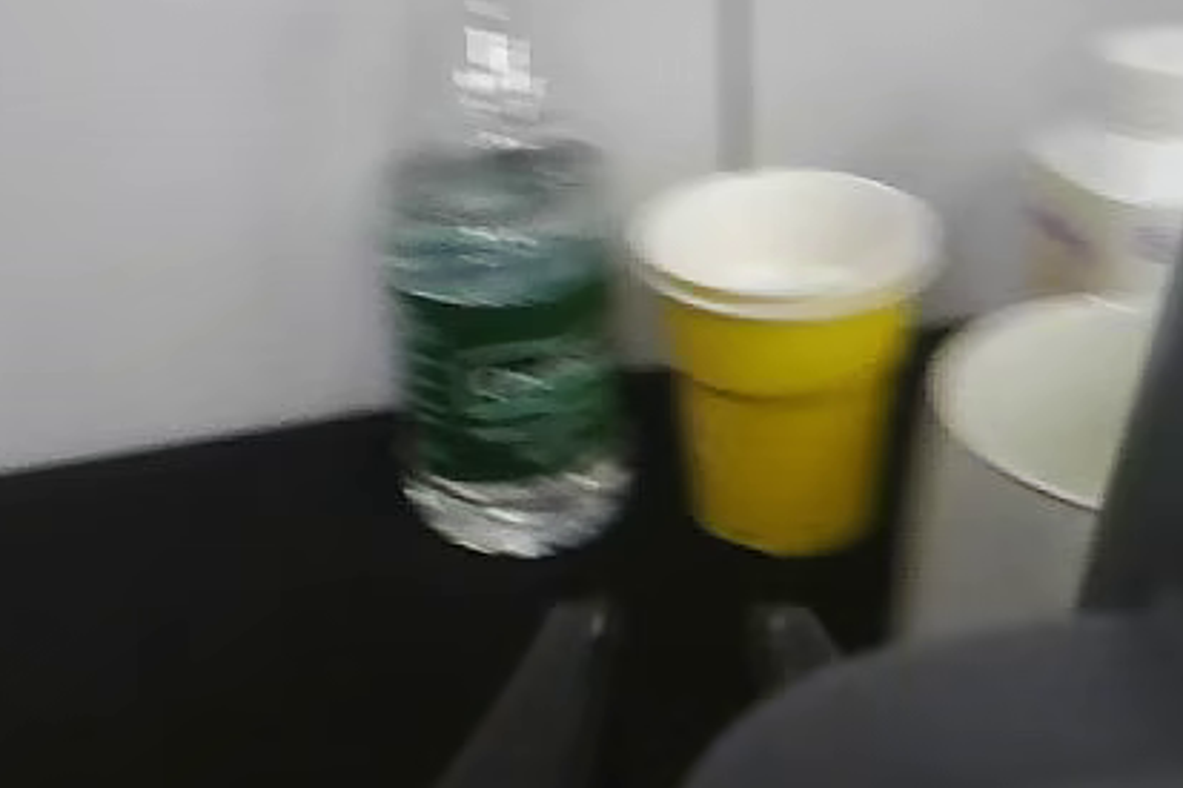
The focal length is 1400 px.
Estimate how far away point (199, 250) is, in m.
0.396
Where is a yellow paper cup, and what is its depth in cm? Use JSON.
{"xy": [803, 405], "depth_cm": 33.3}
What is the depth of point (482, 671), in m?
0.320
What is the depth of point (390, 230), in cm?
33.8
